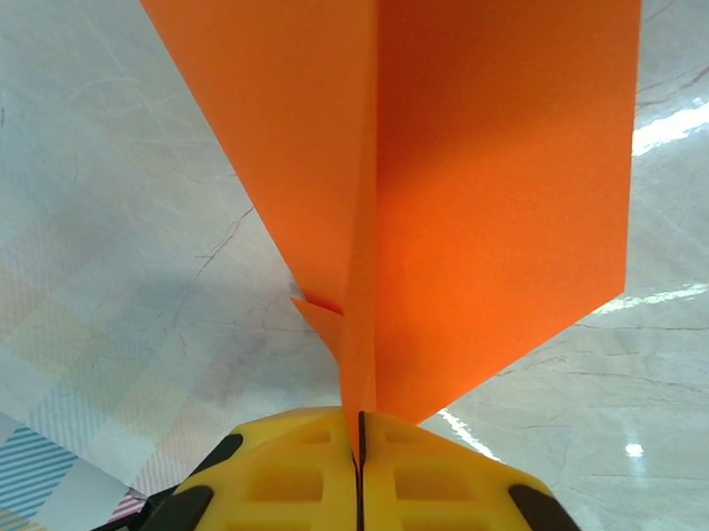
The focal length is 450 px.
1. What depth would a depth sensor at the camera report for the paper @ 483,163?
A. 10 centimeters
B. 26 centimeters
C. 16 centimeters
A
2. What's the camera depth reading for pixel 562,127?
A. 3 centimeters
B. 9 centimeters
C. 5 centimeters
B
3. Pixel 658,44 vs pixel 296,337: is the first one nearer the camera?
A. No
B. Yes
B
4. Of pixel 128,329 and pixel 212,220, which lies nearer to the camera?
A. pixel 128,329
B. pixel 212,220
B
5. Estimate the camera's range to pixel 253,23.
A. 20 centimeters
B. 4 centimeters
C. 10 centimeters
D. 2 centimeters
C
6. At what distance from the camera does pixel 451,177 appear?
A. 21 centimeters
B. 10 centimeters
C. 5 centimeters
B
7. Let me check the distance from pixel 128,329 to the paper @ 483,163.
A. 174 centimeters
B. 85 centimeters
C. 42 centimeters
D. 21 centimeters
D
